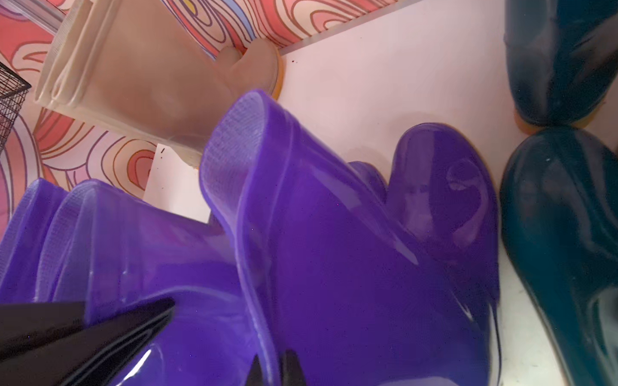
Of the two, pixel [525, 111] and pixel [543, 305], which one is farther back? Reply in plain English.
Answer:
It's pixel [525, 111].
Tell me the distance from the viewpoint to pixel [124, 99]. (Unit: centimeters) Round it. Reply in plain English.
Answer:
30cm from the camera.
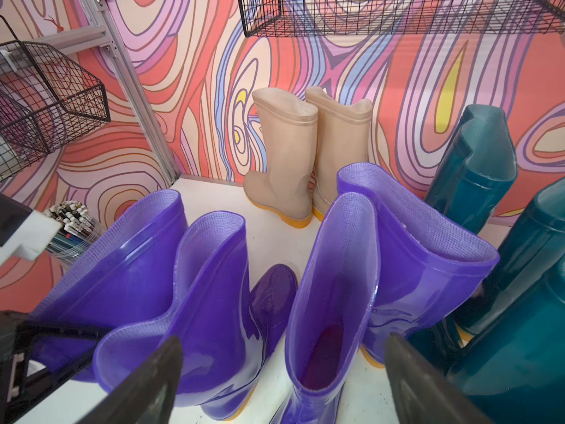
Of the two, pixel [213, 125] and pixel [375, 53], which one is farther back? Reply in plain English.
Answer:
It's pixel [213, 125].
Tell me the distance from the viewpoint to pixel [275, 90]. (Unit: centimeters) Round it. Reply in plain English.
Answer:
46cm from the camera.
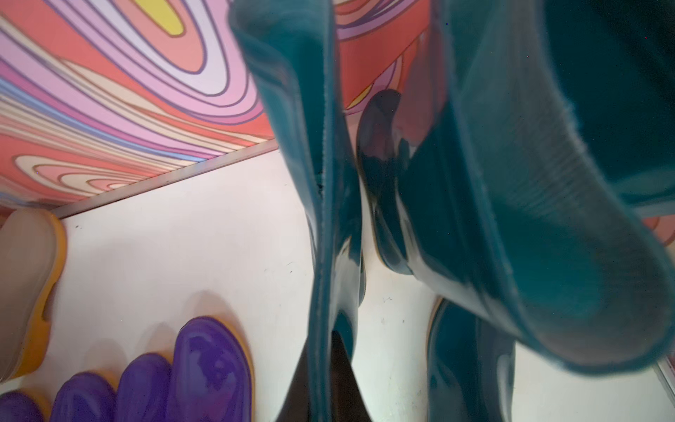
Of the two, pixel [161, 373] and pixel [58, 385], which one is farther back? Reply in plain English.
Answer:
It's pixel [58, 385].
Tell me the distance from the viewpoint to pixel [148, 367]. (Unit: centimeters) Round it. Reply in plain English.
Answer:
29cm from the camera.
